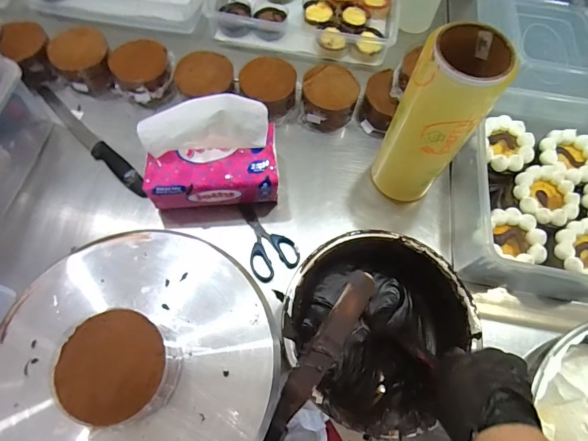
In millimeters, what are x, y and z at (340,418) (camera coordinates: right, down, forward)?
(50, 213, 413)

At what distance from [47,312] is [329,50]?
2.035ft

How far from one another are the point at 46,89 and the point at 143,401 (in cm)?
60.5

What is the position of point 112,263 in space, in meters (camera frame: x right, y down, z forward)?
(-0.205, 0.049, 0.433)

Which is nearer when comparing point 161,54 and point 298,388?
point 298,388

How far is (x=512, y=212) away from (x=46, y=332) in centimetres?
59.6

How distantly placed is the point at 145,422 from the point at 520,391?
0.34 m

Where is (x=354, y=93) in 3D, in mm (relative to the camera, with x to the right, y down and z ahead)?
(99, -210, 633)

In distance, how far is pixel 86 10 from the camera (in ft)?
2.41

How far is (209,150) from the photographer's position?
0.53m

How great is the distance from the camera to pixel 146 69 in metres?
0.63

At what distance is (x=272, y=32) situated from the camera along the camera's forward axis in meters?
0.74

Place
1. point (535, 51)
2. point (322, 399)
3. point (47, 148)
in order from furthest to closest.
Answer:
point (535, 51) > point (47, 148) > point (322, 399)

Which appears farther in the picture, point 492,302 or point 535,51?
point 535,51

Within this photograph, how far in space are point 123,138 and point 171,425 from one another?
0.48 meters

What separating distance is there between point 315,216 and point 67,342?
14.74 inches

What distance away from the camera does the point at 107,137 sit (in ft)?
2.11

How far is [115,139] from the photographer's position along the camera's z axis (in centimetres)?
65.3

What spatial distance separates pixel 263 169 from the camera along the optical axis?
53.8cm

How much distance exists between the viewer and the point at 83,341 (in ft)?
1.15

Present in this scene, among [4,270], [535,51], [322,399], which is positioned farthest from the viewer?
[535,51]

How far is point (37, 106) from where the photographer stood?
63.1cm

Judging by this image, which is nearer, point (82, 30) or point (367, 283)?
point (367, 283)
